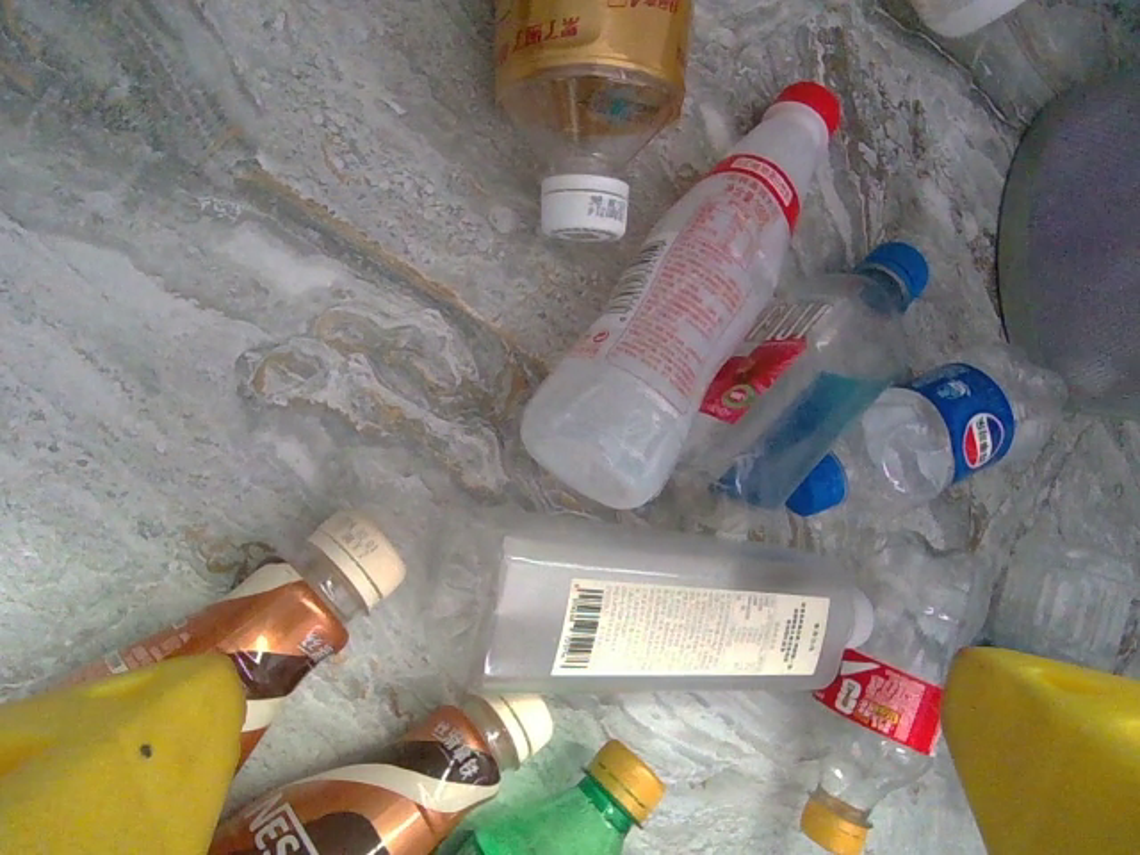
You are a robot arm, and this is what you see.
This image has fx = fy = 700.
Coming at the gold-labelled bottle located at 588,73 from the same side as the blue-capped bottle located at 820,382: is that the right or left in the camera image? Right.
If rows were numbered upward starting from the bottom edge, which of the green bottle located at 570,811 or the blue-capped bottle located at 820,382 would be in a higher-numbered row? The blue-capped bottle.
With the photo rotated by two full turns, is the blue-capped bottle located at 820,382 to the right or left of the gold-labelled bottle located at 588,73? Right.
